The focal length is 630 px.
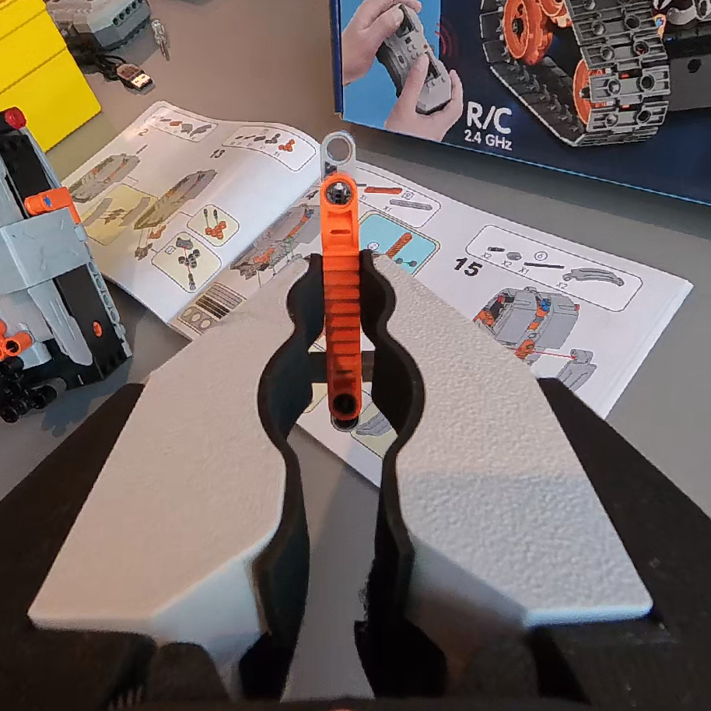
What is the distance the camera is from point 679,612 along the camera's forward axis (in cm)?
6.6

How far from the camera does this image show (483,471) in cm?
8.2

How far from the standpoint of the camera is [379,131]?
33.7 cm

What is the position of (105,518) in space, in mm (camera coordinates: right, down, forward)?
(-30, 19, 76)

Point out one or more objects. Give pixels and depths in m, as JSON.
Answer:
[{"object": "orange ribbed beam", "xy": [339, 296], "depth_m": 0.135}, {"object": "open instruction booklet", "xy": [558, 280], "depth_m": 0.244}]

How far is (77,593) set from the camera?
0.068 meters

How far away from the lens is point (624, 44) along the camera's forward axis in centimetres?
20.8

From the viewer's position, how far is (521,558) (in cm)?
7.1

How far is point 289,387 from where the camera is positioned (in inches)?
4.07

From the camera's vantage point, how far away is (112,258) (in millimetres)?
325
